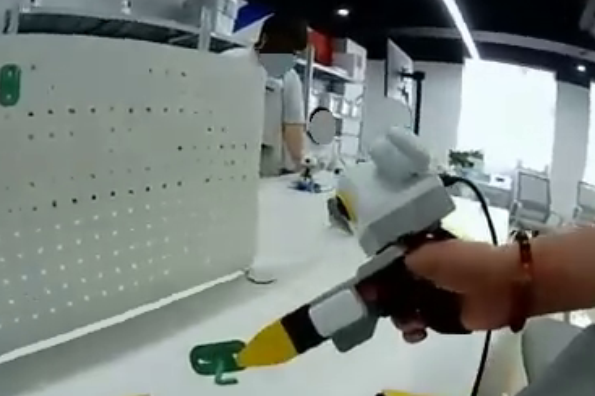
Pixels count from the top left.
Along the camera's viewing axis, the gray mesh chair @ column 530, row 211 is 2.732 meters out.
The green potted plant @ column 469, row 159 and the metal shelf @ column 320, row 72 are 2.109 meters apart.
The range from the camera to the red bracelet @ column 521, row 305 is 0.180 meters.
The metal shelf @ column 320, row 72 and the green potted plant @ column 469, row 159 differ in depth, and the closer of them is the green potted plant.
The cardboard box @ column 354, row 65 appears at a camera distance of 4.372 meters.
